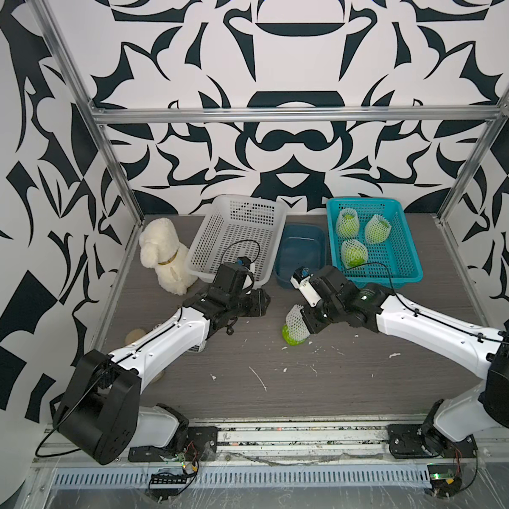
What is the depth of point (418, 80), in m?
0.887
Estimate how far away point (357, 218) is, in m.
1.117
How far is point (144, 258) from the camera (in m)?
0.880
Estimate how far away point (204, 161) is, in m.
1.086
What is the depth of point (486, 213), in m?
1.039
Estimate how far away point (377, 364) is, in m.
0.878
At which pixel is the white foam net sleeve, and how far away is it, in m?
(348, 224), 1.103 m
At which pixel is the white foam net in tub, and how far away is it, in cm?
(377, 230), 109.7 cm
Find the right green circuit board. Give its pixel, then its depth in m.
(444, 481), 0.715 m
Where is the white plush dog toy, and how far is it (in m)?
(160, 249), 0.888 m
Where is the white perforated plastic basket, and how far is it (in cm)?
(249, 229), 117.4 cm
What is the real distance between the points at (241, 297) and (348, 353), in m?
0.364
